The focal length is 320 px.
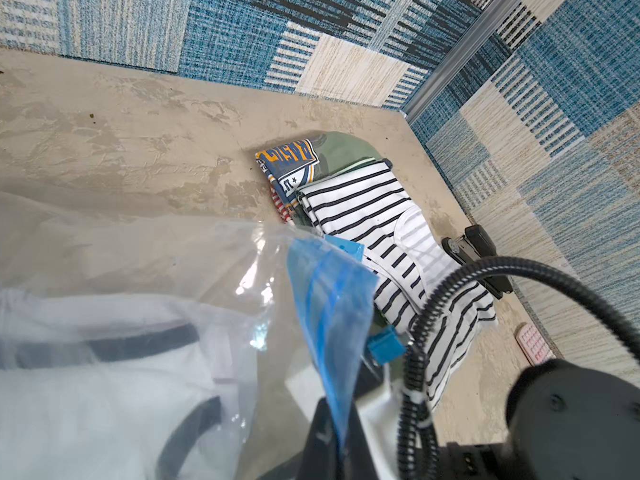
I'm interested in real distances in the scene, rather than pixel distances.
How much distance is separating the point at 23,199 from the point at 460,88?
764 millimetres

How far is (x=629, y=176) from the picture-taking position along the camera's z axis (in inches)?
19.93

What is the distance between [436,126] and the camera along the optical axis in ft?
2.473

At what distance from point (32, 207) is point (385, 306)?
342mm

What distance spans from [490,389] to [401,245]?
0.240 metres

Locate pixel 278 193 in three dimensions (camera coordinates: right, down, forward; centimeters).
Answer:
(-5.3, -5.6, 40.9)

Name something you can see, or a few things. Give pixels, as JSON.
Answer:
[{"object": "bag", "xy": [44, 397]}]

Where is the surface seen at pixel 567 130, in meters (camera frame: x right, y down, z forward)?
(0.461, -0.192, 0.560)

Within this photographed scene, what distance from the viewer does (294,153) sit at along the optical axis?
0.442 m

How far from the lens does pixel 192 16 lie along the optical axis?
41.0 cm

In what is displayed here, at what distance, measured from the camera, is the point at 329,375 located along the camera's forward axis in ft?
0.309

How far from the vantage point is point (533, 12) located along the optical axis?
1.858 feet

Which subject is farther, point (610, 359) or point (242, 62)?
point (610, 359)

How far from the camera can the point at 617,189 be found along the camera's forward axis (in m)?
0.521

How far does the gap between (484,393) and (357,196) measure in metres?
0.321

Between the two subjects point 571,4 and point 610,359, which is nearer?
point 571,4

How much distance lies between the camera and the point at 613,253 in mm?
539

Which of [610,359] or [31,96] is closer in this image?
[31,96]
